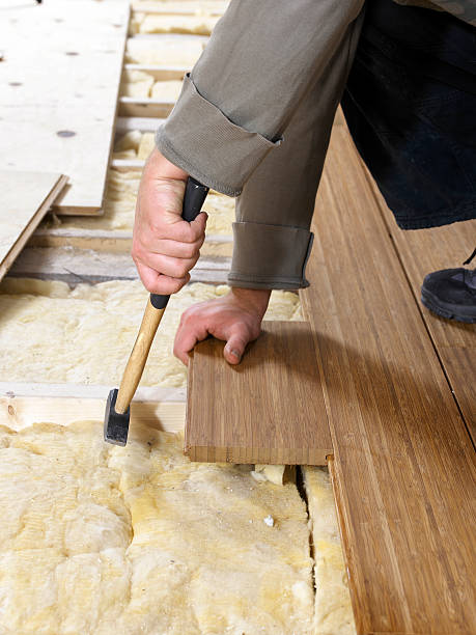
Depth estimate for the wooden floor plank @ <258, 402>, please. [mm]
1188

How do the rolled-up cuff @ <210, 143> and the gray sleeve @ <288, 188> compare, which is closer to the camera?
rolled-up cuff

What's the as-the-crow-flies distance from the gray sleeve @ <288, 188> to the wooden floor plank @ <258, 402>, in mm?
286

